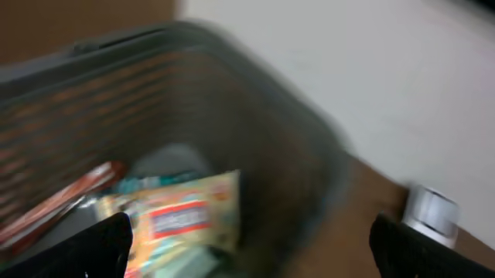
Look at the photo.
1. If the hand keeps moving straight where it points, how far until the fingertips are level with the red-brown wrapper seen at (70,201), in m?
0.222 m.
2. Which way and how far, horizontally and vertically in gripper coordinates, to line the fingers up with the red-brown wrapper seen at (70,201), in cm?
Left: 26.8 cm; down: 17.7 cm.
